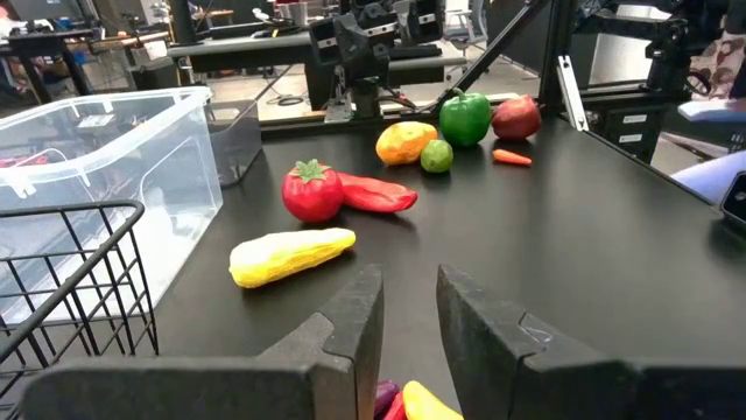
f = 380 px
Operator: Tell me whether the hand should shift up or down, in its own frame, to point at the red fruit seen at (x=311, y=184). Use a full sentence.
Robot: In the tool frame, the vertical direction toward the red fruit seen at (x=311, y=184) is down.
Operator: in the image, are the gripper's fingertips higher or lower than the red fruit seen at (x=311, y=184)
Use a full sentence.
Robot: In the image, the gripper's fingertips appear lower than the red fruit seen at (x=311, y=184).
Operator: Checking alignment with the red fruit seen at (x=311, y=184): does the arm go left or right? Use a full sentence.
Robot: The red fruit seen at (x=311, y=184) lies to the gripper's left.
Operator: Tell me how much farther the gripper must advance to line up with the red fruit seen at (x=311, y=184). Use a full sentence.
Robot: Along the tool axis, the red fruit seen at (x=311, y=184) sits beyond the tool tip by 30.1 centimeters.
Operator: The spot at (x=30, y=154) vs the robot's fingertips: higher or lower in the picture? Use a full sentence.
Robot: The spot at (x=30, y=154) is higher in the picture.
